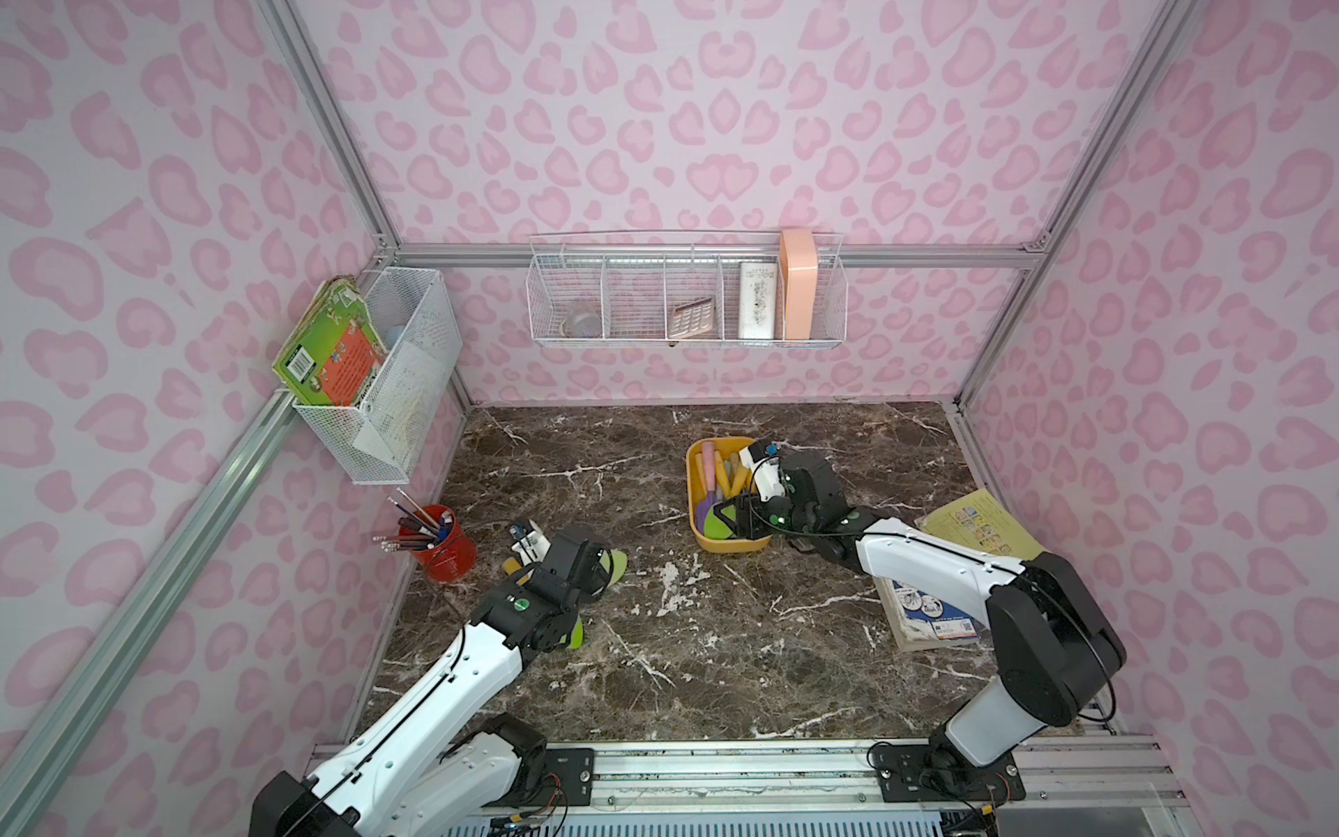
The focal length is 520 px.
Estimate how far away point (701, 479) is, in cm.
105.1
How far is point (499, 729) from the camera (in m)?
0.66
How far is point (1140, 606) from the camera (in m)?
0.82
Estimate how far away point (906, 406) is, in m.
1.24
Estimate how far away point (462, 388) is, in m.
1.22
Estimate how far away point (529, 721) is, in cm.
80.5
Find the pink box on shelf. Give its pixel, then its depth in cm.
(800, 259), 82.8 cm
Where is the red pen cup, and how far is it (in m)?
(445, 550), 0.891 m
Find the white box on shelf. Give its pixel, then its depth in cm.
(757, 281), 93.6 cm
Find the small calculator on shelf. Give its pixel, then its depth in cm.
(695, 317), 96.0 cm
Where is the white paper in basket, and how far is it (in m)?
(406, 378), 0.871 m
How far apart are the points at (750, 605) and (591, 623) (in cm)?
28.0
